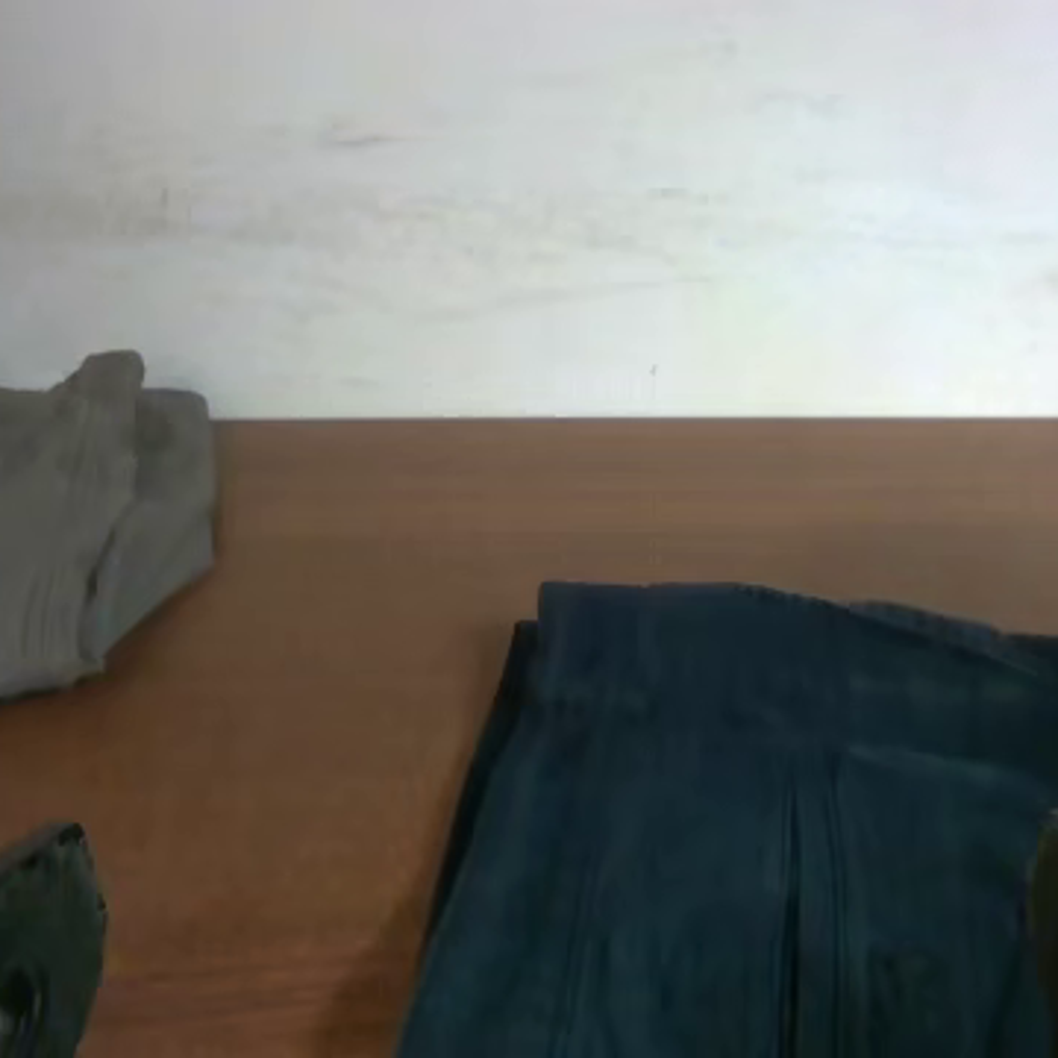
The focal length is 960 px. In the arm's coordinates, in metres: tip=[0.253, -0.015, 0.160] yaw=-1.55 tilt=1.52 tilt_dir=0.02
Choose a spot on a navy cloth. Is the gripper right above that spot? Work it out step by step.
Navy cloth: pixel (774, 768)
Going straight down, the gripper lands: below the image
Offset right in the image ~ 0.085 m
Offset up in the image ~ 0.196 m
Image right, in the arm's axes = (cos(yaw), sin(yaw)) = (cos(-1.55), sin(-1.55)) = (0.021, -1.000)
Image up, in the arm's axes = (-sin(yaw), cos(yaw)) = (1.000, 0.021)
Move = offset right * image right + offset up * image up = 0.085 * (0.021, -1.000) + 0.196 * (1.000, 0.021) = (0.198, -0.081) m
Goal = tip + move = (0.253, -0.015) + (0.198, -0.081) = (0.451, -0.096) m
Length of the move = sqrt(0.198**2 + (-0.081)**2) = 0.214 m
Lined up (within 0.02 m)? 0.214 >= 0.02, so no
